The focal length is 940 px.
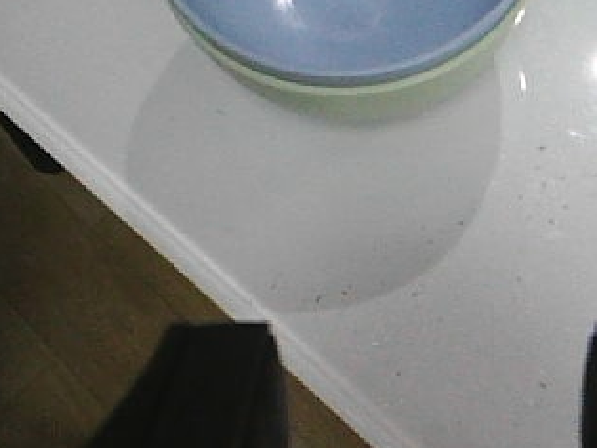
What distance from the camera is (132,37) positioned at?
1.249ft

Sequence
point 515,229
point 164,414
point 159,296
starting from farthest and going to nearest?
1. point 159,296
2. point 515,229
3. point 164,414

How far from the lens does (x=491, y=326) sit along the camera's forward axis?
1.029 ft

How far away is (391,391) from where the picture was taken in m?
0.31

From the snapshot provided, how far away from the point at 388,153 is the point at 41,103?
0.14 m

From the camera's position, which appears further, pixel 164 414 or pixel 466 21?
pixel 466 21

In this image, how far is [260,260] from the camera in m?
0.34

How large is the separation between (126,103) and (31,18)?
60 millimetres

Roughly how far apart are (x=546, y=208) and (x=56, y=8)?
0.700ft

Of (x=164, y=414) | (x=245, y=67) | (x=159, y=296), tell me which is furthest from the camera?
(x=159, y=296)

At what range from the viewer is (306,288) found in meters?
0.33

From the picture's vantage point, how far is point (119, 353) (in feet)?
3.76

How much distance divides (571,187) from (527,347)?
0.06 metres

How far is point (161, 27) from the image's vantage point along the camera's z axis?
0.38 metres

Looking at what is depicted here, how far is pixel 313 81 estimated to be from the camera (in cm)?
28.7

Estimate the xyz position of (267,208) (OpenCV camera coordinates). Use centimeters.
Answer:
(-1.1, -0.6, 34.3)

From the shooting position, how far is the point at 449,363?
0.31 meters

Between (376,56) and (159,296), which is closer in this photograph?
(376,56)

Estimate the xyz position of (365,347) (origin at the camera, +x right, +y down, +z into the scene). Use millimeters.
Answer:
(22, 41, 318)

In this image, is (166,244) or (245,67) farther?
(166,244)

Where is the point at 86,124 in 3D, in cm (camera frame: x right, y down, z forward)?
(-8.0, -3.8, 36.7)

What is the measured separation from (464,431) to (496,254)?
0.06 metres

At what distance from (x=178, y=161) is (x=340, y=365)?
9.9cm
